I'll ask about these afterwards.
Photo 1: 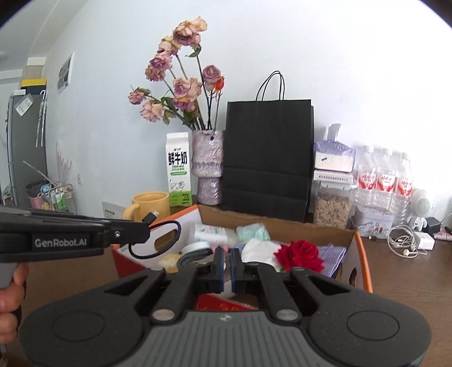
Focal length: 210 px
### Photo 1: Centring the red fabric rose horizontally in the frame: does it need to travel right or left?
Left

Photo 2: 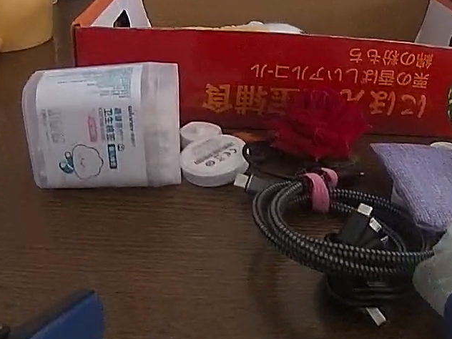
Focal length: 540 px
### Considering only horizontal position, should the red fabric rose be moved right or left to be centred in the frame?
Left

